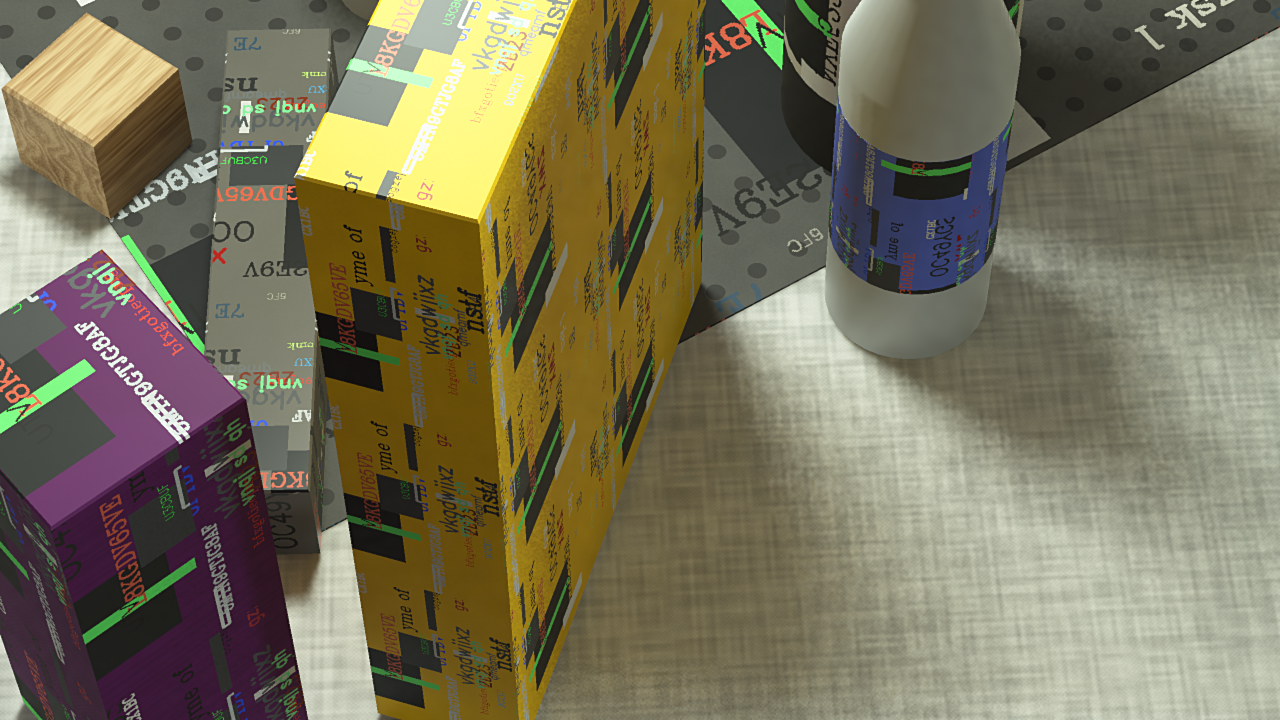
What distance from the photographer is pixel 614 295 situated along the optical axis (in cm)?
101.9

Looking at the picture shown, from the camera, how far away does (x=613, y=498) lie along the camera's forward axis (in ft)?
3.634

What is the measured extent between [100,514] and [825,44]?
1.215 feet

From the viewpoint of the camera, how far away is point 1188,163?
120.5 cm

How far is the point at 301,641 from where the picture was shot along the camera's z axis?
108.8cm

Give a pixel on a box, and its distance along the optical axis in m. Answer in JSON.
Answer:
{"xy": [272, 267], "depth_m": 1.127}

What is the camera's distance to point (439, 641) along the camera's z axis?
1014mm

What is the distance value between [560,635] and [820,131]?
23.2 cm

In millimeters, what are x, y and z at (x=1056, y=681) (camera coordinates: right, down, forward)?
(142, 109, 1077)

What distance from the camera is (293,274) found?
1.125 m

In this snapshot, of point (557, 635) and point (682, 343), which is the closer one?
point (557, 635)

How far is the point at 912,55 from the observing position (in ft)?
3.370

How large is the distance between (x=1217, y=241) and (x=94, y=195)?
0.420m

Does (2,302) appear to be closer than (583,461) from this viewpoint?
No

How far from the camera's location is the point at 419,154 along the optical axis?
83.3cm

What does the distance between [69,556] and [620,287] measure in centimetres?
21.6

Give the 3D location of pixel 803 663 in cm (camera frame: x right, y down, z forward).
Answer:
(5.6, 10.4, 108.2)

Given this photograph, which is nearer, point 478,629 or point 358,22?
point 478,629
